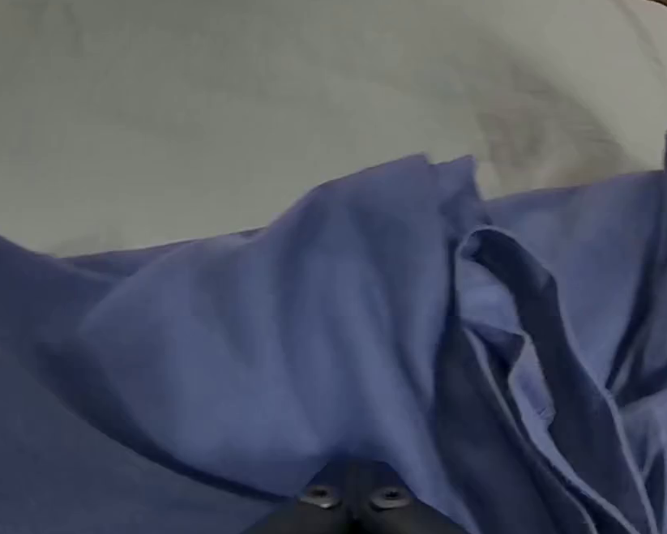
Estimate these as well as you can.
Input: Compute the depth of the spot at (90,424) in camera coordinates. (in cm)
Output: 11.5 centimetres
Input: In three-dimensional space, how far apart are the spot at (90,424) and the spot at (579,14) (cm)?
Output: 51.6 centimetres
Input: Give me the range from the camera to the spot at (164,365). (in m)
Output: 0.116 metres
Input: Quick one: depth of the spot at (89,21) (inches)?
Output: 12.6 inches
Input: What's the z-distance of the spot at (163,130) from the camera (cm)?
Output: 22.1 centimetres
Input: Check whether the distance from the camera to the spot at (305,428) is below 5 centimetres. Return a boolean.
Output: false
